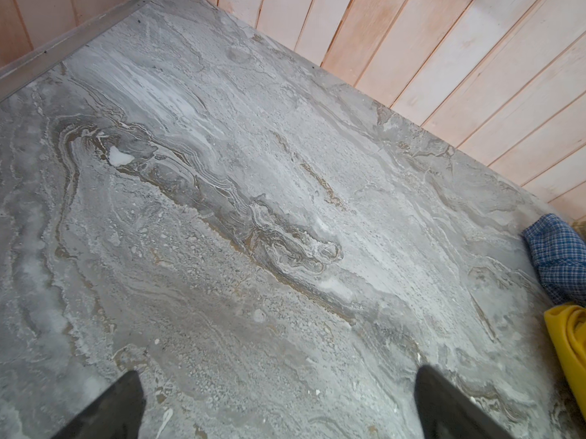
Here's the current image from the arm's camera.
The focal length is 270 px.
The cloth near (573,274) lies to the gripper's right.
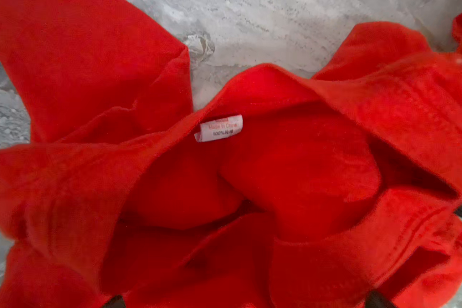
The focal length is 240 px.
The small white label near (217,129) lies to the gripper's left.
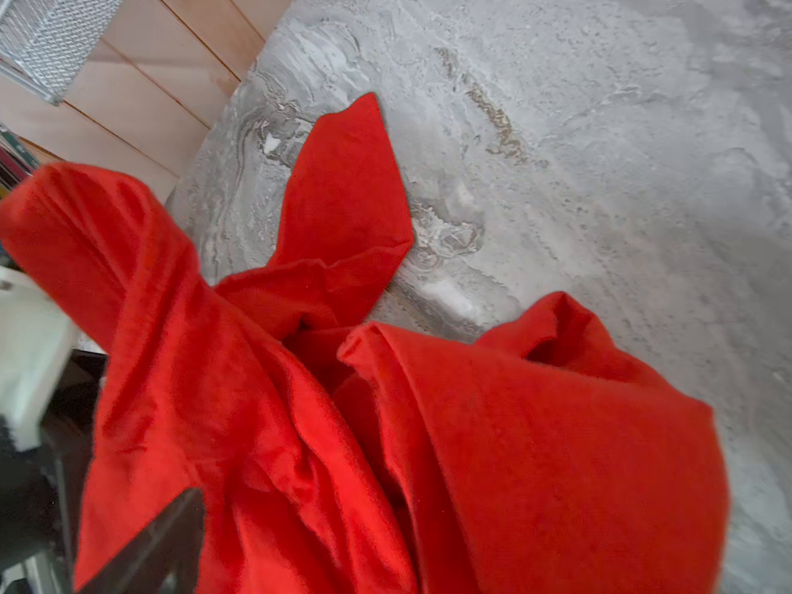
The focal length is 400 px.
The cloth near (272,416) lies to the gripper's left.
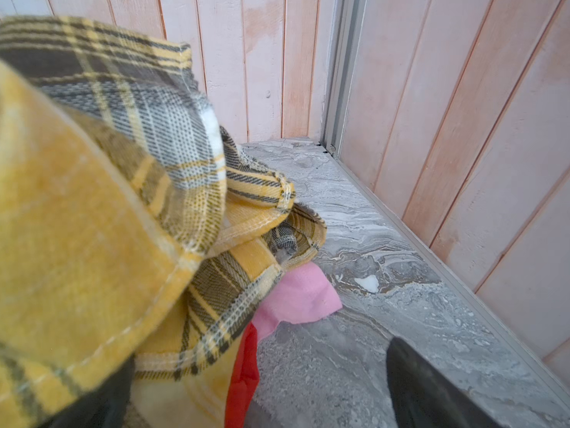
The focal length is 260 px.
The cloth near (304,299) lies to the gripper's right.
